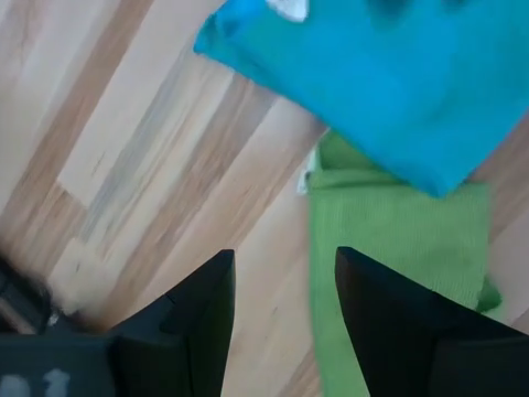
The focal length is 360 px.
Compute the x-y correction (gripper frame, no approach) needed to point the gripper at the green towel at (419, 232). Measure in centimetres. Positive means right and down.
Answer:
[10.0, 4.3]
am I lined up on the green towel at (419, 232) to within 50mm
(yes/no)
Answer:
no
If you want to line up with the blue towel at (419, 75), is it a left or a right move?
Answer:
right
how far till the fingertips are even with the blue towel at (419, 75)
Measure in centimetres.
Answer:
14.9
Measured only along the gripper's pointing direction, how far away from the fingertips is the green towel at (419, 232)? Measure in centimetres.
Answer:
11.6
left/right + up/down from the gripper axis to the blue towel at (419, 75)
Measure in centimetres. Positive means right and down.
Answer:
[9.9, -5.4]
